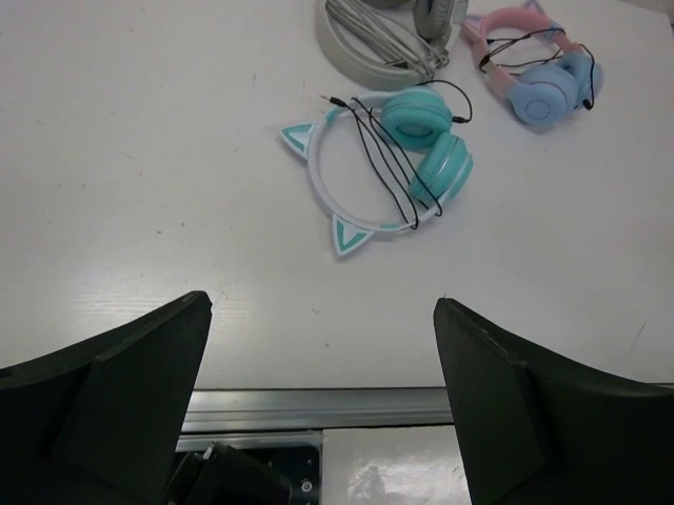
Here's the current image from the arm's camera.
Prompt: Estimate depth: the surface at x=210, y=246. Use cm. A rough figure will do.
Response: Around 45 centimeters

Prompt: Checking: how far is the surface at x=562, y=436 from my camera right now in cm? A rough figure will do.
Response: Around 7 centimeters

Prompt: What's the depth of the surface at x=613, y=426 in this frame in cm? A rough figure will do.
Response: Around 6 centimeters

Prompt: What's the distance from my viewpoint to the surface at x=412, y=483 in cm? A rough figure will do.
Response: Around 44 centimeters

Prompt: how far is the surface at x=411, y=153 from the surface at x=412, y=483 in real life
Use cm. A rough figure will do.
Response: Around 40 centimeters

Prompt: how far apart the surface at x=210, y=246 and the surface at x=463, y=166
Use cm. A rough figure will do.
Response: Around 30 centimeters

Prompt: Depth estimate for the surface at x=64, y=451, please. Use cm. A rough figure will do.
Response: Around 8 centimeters

